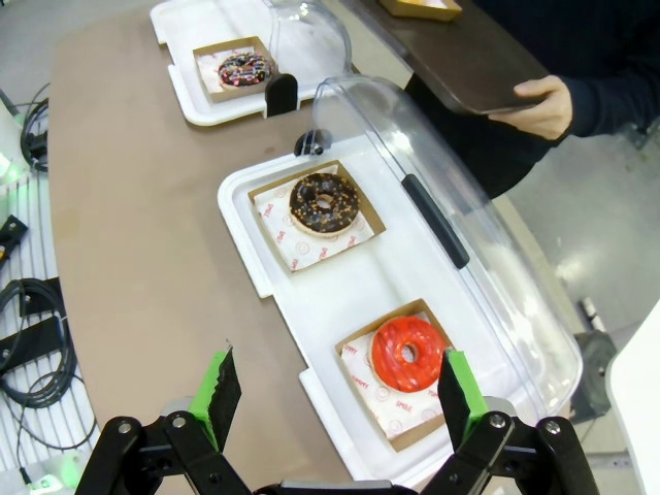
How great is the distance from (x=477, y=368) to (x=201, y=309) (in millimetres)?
366

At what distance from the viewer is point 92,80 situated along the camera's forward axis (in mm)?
567

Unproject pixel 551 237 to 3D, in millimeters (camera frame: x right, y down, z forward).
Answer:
(1162, -99, 1728)

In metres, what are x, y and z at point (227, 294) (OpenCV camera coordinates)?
(-0.128, 0.047, 0.452)

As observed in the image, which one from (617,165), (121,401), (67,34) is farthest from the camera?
(617,165)

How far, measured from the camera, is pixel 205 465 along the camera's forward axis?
2.99 inches

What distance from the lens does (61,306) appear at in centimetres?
51.4

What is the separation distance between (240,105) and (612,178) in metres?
2.62

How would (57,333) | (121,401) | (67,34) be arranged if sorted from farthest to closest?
(67,34), (57,333), (121,401)

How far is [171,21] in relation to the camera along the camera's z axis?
65.6 centimetres

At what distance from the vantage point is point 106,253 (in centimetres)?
44.5

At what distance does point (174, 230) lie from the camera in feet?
1.56

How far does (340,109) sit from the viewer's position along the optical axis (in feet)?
1.43

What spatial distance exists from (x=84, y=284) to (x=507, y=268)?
0.51 m

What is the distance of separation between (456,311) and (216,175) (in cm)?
39.1

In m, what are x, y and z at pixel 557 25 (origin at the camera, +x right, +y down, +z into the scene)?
(0.329, -0.335, 0.393)

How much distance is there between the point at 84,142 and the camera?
508mm

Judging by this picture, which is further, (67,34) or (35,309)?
(67,34)

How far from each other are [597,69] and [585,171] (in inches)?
82.12

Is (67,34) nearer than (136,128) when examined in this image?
No

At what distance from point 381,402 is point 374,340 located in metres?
0.07

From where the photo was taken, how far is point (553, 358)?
0.29 meters

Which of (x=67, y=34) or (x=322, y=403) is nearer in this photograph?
(x=322, y=403)
